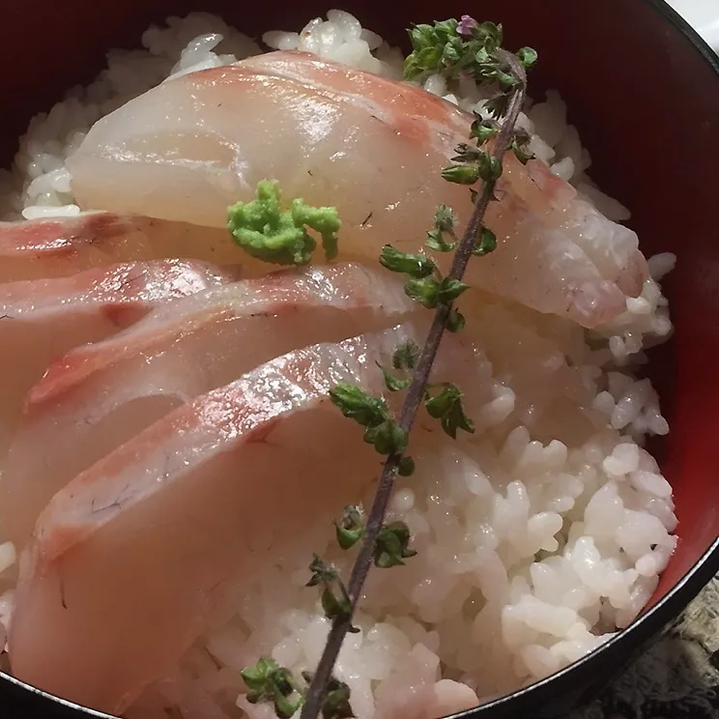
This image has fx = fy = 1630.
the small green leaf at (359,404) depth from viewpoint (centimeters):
19.4
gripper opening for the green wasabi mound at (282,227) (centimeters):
1.5
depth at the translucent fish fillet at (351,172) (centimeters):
22.6
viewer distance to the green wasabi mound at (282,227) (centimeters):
22.0
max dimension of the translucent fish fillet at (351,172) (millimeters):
78
